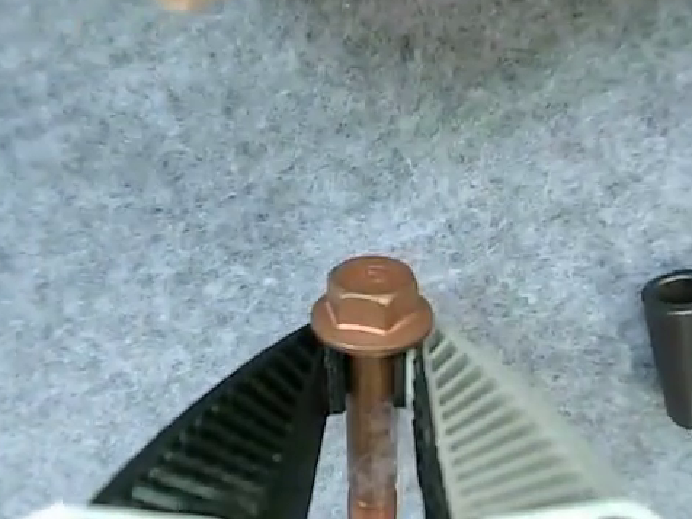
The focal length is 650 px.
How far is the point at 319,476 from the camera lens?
179 mm

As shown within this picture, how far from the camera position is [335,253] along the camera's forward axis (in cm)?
15.0

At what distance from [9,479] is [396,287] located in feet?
0.46

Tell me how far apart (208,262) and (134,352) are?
3.3 cm

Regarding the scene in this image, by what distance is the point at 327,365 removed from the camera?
0.12 meters

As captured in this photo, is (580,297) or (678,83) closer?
(678,83)

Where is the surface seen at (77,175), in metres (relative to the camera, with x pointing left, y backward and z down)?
(0.058, -0.147, -0.018)

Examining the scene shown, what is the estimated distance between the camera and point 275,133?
138 millimetres

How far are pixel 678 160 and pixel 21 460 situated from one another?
181mm

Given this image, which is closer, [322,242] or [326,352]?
[326,352]

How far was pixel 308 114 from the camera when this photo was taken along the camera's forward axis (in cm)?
13.6

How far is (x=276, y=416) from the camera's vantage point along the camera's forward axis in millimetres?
98

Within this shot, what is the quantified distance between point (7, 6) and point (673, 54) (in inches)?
5.17

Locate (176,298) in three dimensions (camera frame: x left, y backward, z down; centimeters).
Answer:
(4.0, -15.9, 0.9)

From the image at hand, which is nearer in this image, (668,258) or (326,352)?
(326,352)

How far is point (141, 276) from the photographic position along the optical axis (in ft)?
0.51

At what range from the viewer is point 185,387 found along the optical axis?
0.17m

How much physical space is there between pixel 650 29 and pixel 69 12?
4.48 inches

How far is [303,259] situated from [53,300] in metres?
0.06

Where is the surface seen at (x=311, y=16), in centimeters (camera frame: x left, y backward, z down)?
(0.7, -12.7, -4.7)

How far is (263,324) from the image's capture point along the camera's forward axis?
160mm
